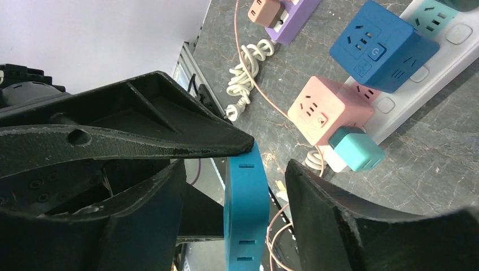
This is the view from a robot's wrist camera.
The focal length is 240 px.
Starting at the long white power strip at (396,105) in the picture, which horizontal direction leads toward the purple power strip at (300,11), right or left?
Left
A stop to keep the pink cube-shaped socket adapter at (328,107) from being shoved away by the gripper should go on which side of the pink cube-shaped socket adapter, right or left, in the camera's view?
Right
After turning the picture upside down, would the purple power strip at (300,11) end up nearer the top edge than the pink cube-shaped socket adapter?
No
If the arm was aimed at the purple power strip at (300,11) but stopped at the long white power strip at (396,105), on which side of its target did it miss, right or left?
Right
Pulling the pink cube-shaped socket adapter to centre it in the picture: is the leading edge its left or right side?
Left
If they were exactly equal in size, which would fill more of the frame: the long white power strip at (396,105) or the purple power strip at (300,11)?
The long white power strip
